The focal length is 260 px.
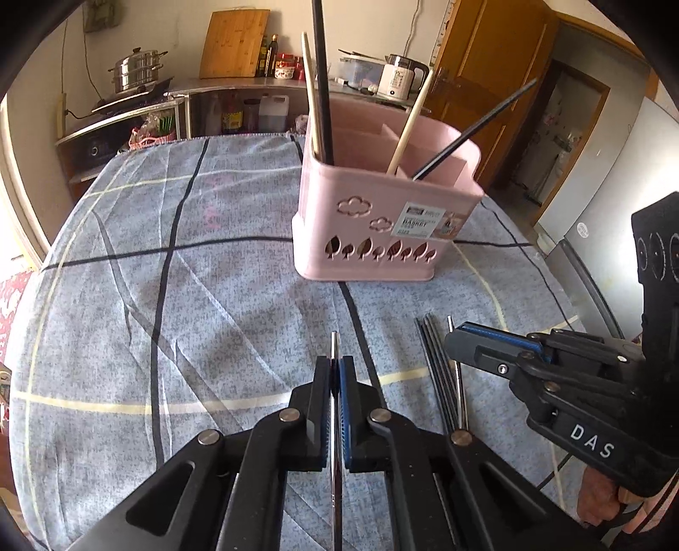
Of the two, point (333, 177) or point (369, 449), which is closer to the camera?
point (369, 449)

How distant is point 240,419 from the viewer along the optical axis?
0.151 m

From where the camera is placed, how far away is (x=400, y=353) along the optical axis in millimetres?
206

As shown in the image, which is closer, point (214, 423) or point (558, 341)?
point (558, 341)

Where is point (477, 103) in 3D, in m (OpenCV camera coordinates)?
(0.815, -1.118, 1.028)

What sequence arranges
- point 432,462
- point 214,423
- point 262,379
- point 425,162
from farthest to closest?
point 425,162 → point 262,379 → point 214,423 → point 432,462

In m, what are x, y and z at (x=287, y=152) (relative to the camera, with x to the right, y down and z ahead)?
(-0.080, -0.236, 0.375)

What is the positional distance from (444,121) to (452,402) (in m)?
1.520

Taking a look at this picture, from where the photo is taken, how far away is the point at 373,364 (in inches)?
7.68

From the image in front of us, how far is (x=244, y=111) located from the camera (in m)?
1.075

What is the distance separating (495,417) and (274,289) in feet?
0.747

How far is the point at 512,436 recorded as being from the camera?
0.565 ft

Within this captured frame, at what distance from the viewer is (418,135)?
0.708 feet

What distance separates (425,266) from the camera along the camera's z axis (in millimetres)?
254

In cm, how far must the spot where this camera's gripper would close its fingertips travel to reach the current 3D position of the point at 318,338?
6.9

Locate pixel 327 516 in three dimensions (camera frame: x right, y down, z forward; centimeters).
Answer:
(-0.6, 14.1, 12.3)

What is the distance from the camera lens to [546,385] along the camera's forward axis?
76 millimetres

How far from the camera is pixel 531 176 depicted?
2.570 m

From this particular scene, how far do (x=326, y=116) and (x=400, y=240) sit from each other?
126 millimetres

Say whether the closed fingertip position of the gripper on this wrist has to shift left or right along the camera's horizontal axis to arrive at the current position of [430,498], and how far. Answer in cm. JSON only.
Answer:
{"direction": "right", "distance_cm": 2.3}

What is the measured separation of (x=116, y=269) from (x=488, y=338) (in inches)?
12.39

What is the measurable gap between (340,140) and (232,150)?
28.7cm

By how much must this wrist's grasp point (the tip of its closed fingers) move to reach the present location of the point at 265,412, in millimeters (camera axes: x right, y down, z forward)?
(-47, 42, 28)

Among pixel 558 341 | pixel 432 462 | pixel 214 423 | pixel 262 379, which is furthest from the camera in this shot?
pixel 262 379

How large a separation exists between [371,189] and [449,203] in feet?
0.223

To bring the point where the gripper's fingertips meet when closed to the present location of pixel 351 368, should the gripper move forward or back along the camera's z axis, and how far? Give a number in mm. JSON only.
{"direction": "back", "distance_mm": 22}

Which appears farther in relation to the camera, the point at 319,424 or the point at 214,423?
the point at 214,423
